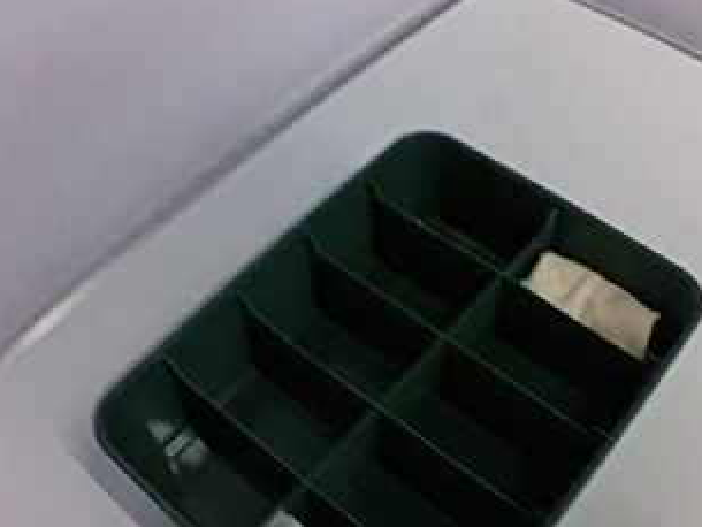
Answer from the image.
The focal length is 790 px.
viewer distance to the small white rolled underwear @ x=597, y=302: 48 cm
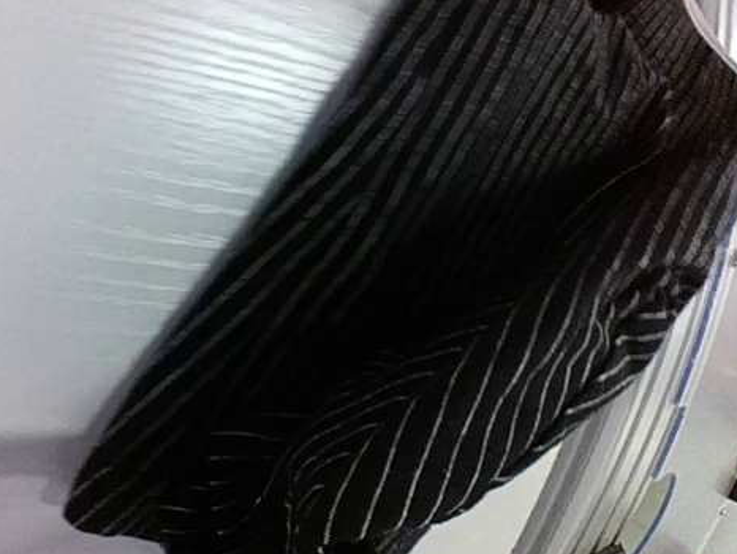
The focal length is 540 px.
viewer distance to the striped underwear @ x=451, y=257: 13 cm
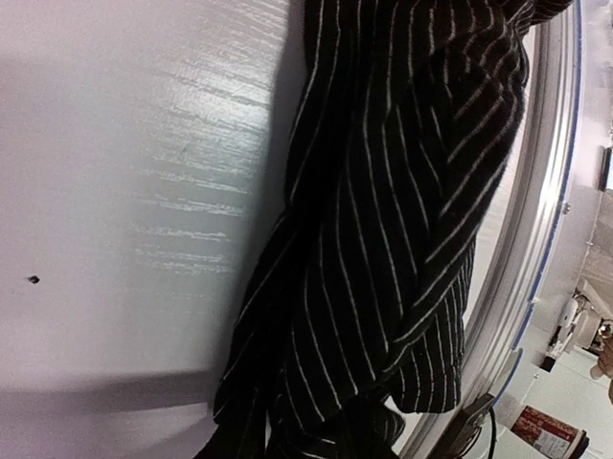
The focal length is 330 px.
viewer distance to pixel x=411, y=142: 6 cm
